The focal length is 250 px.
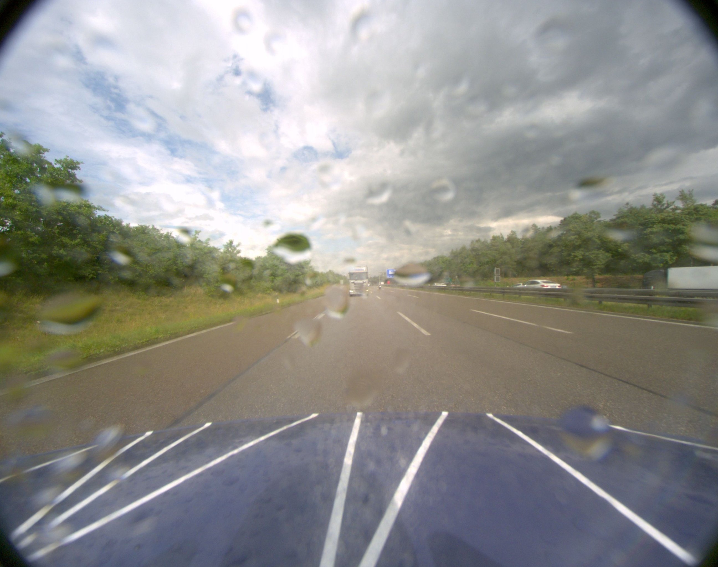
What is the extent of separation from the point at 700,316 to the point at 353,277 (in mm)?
27260

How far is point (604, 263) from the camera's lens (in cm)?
4664

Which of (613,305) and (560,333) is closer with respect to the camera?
(560,333)

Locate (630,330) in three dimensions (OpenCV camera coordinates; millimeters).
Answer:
(7983, 1313, 7466)

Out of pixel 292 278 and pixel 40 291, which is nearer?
pixel 40 291

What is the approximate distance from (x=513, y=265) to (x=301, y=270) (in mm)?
65070

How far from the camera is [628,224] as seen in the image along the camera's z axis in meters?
63.0

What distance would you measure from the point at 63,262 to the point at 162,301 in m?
5.14

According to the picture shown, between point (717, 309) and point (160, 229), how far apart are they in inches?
1177

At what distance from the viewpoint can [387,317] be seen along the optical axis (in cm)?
1202

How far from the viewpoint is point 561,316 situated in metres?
10.6

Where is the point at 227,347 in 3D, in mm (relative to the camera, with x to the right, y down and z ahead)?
(-3732, 1711, 7063)

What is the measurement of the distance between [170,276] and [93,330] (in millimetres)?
8187

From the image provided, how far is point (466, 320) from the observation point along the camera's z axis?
10365 millimetres

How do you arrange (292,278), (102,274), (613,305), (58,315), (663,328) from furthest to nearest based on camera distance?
(292,278) → (102,274) → (613,305) → (58,315) → (663,328)

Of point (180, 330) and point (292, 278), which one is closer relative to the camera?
point (180, 330)

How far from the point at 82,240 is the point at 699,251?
68262 millimetres

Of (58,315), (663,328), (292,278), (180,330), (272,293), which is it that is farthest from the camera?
(292,278)

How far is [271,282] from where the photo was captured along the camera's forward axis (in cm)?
3697

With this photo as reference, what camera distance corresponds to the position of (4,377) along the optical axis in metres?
4.68

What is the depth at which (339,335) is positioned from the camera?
8.21 metres

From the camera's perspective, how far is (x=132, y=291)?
51.4ft

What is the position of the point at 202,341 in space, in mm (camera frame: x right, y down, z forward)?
(-4987, 1737, 7989)
